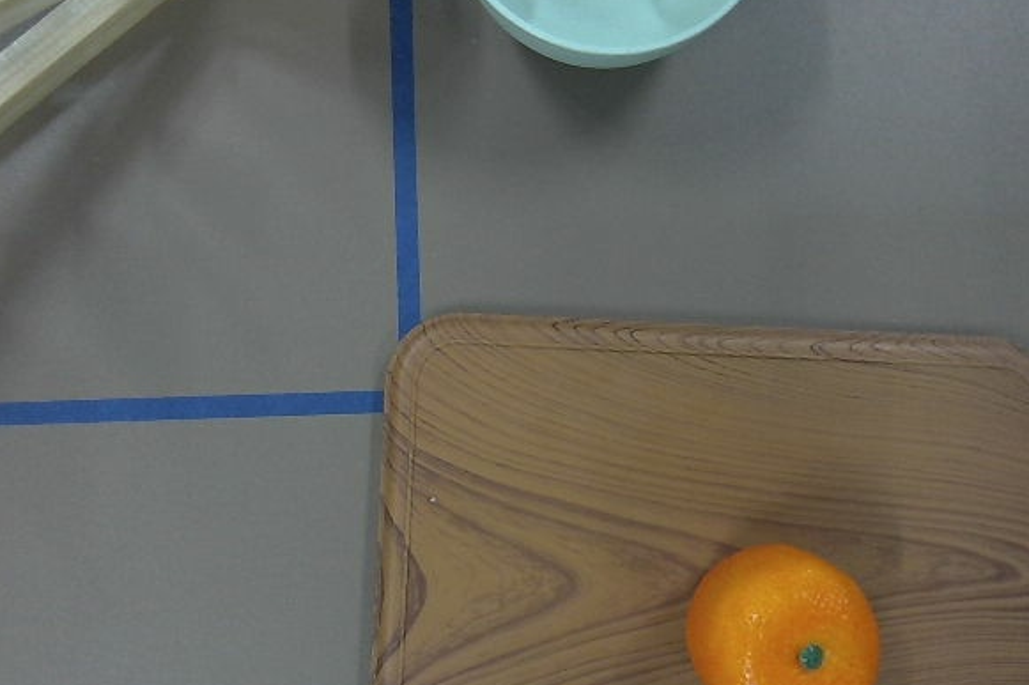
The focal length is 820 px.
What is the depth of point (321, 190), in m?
0.369
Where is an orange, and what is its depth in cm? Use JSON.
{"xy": [781, 629], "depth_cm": 31.1}
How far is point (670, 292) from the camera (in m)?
0.374
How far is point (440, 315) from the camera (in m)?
0.363
